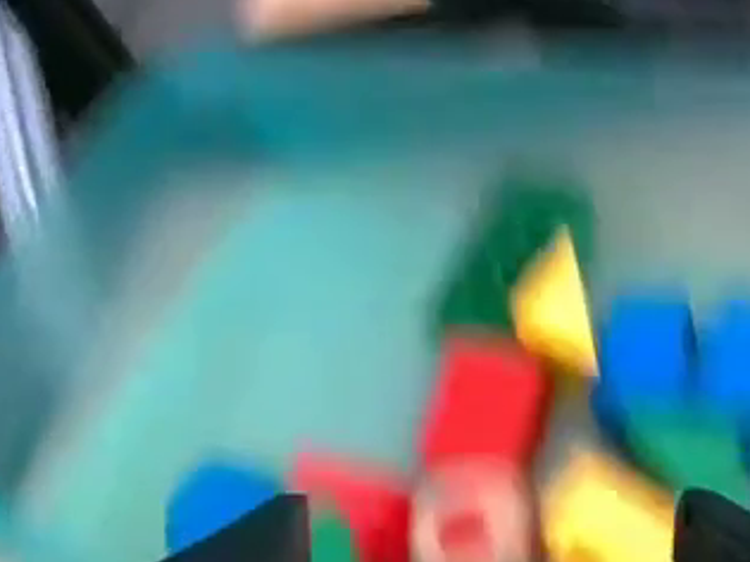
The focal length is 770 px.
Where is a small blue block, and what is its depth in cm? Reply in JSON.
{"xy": [222, 491], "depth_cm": 23.7}
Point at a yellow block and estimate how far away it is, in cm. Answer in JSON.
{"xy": [551, 310], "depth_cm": 20.3}
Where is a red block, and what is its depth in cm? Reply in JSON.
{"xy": [486, 410], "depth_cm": 20.6}
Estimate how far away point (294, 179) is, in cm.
32.0
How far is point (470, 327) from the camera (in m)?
0.227
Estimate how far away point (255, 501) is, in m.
0.232
